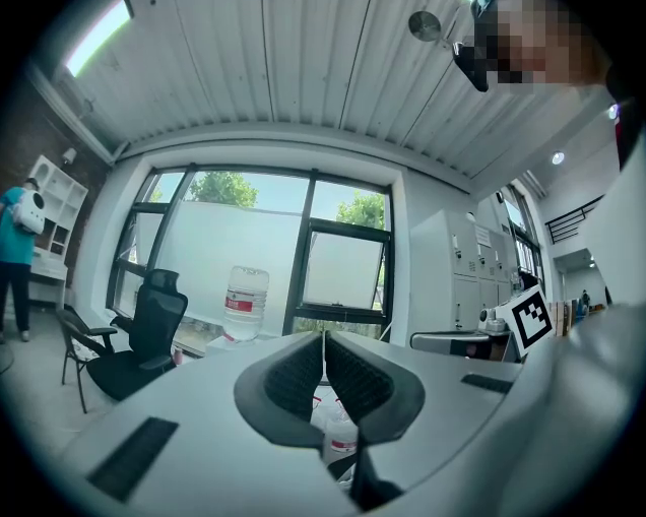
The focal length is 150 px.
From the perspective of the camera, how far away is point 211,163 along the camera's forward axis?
165.8cm

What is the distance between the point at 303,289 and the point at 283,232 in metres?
0.655

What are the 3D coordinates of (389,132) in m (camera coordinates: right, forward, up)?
(0.770, 1.404, 1.466)

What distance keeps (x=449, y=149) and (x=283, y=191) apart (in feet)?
7.127

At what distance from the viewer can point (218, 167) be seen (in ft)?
5.538

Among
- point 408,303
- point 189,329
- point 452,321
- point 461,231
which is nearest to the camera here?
point 452,321

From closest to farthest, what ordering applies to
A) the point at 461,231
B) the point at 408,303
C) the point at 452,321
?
the point at 452,321, the point at 461,231, the point at 408,303

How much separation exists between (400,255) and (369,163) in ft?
3.556

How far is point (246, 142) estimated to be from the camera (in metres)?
1.427

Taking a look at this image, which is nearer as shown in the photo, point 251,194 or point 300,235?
point 300,235

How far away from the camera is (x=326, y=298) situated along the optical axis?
1.593 m

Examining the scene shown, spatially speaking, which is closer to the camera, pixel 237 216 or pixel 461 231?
pixel 461 231

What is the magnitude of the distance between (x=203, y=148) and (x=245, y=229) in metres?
1.248

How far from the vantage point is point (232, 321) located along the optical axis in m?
0.775

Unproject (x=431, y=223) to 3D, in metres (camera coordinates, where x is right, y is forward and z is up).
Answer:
(0.849, 1.047, 0.272)

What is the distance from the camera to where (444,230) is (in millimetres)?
899

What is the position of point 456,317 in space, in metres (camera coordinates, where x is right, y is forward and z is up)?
(0.835, 0.747, -0.371)

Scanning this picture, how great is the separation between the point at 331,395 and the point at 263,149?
99.05 inches

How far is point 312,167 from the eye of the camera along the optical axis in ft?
5.621

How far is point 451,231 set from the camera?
0.879 meters

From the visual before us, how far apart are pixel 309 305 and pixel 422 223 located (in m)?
1.256

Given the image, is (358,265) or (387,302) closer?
(387,302)

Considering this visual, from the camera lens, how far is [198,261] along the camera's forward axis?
146.2cm
